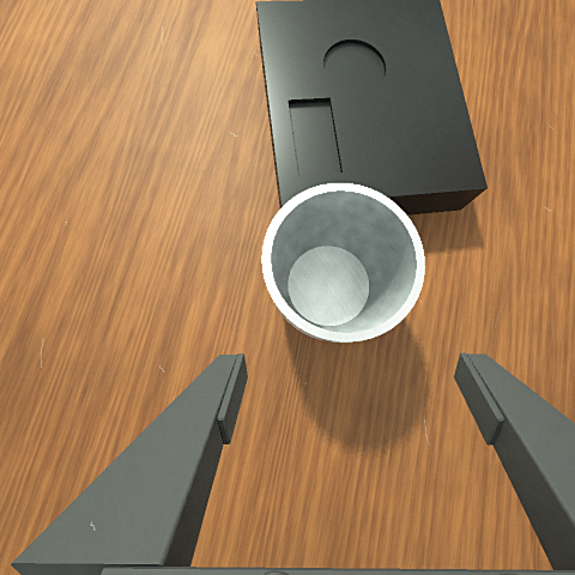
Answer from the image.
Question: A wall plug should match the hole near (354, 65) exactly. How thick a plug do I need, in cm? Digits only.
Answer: 5

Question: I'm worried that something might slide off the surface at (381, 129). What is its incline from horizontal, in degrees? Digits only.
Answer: 0

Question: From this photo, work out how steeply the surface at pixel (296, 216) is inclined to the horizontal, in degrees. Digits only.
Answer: 88

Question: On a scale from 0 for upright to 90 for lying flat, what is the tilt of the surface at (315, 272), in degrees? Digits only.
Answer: 90

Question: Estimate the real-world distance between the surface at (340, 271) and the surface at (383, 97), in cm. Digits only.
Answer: 14

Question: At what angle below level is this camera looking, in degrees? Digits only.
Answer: 79

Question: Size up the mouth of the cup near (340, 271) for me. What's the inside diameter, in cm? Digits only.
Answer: 8

